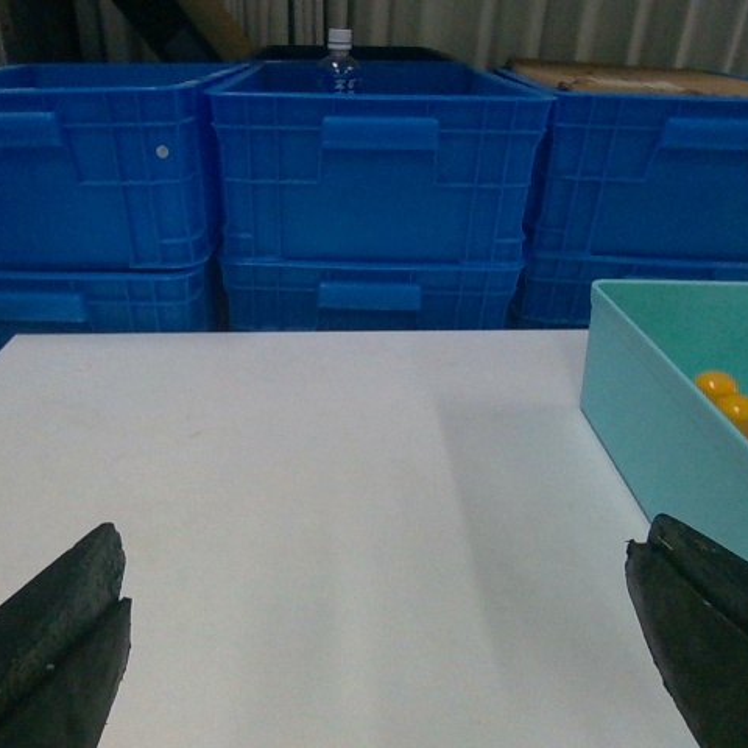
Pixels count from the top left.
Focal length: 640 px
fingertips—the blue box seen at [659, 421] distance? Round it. Estimated at 13 in.
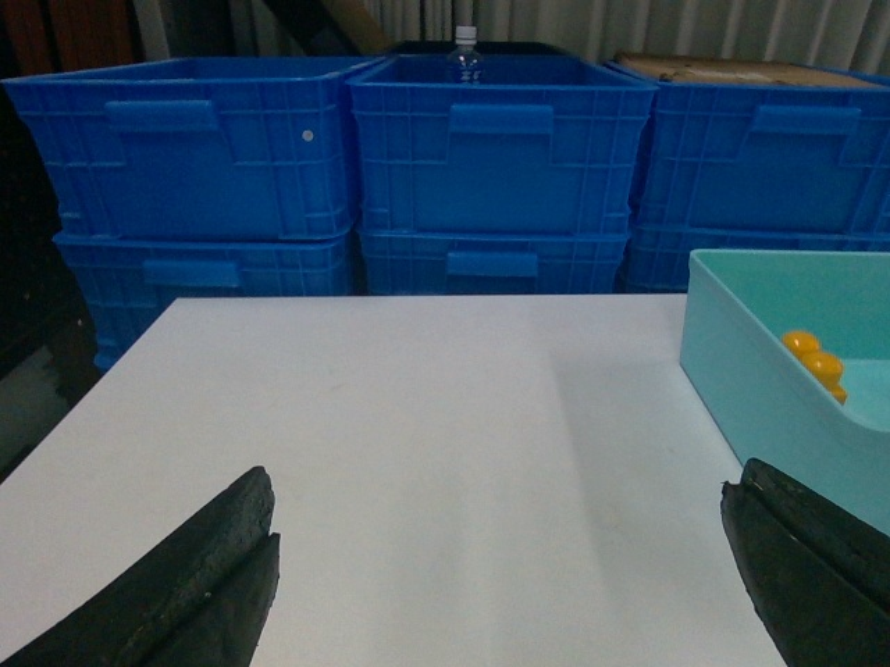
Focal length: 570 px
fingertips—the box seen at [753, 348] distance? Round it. Estimated at 13 in.
